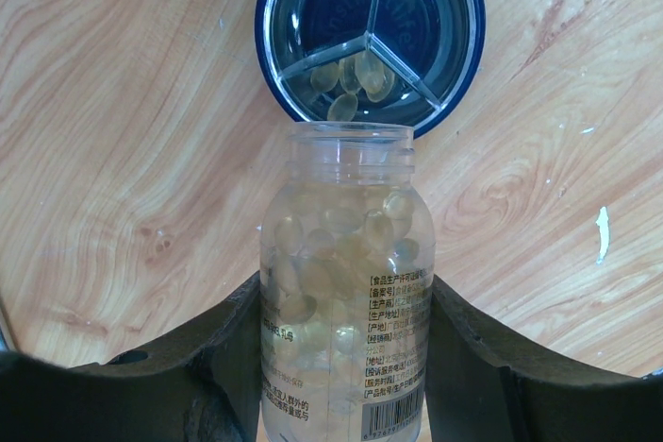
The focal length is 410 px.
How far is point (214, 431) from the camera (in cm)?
7.7
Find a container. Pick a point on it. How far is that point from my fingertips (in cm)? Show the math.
Where the fingertips would meet: at (346, 278), depth ≈ 14.9 cm
Container: at (347, 240), depth ≈ 9.6 cm
Forward = object depth - fingertip depth = 9.6 - 14.9 = -5.3 cm
Right of the fingertips ≈ 0.1 cm
Down from the fingertips ≈ -1.5 cm
Straight-line distance = sqrt(forward^2 + right^2 + down^2) = sqrt((-5.3)^2 + 0.1^2 + (-1.5)^2) = 5.5 cm
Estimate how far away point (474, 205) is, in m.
0.183
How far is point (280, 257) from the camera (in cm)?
10.3
